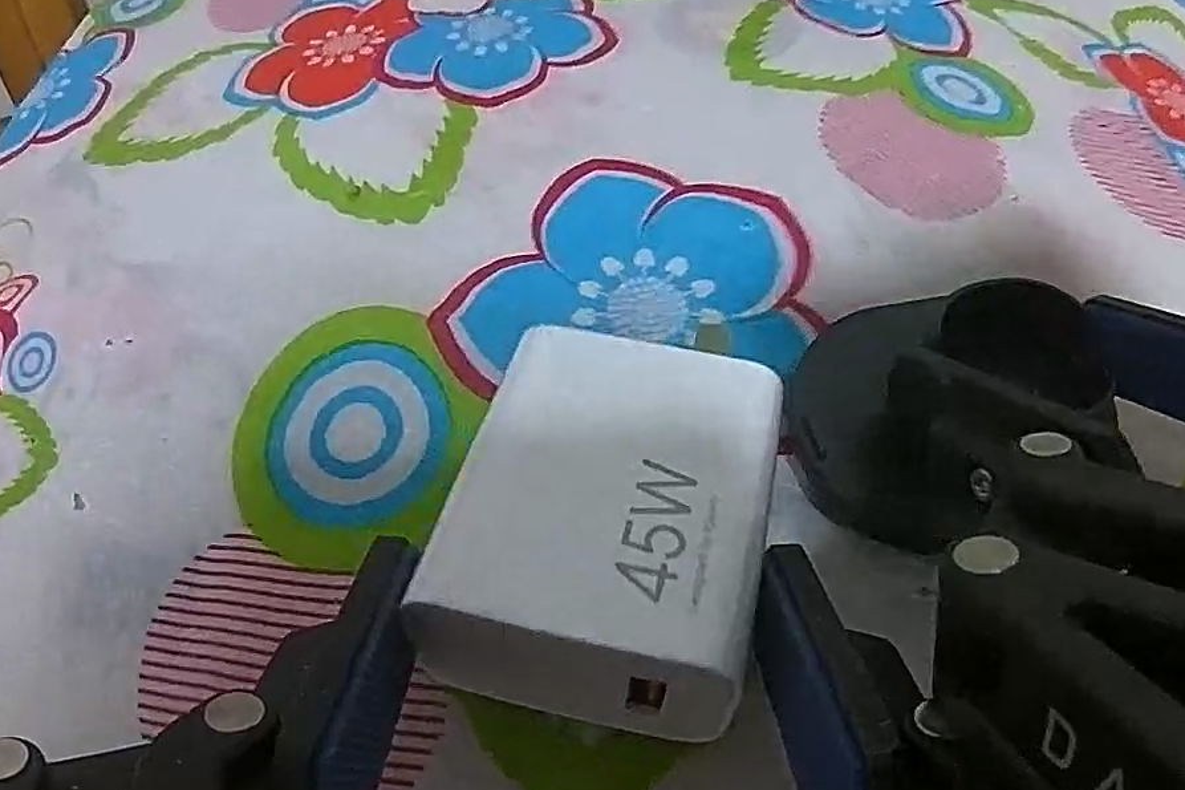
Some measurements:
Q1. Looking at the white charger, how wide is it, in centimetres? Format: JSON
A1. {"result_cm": 4.4}

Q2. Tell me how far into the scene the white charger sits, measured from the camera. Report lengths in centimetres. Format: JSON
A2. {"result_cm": 10.7}

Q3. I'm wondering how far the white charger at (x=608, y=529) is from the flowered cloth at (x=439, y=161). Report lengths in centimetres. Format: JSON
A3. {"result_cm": 13.0}

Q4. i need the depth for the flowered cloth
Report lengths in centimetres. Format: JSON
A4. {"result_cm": 20.7}

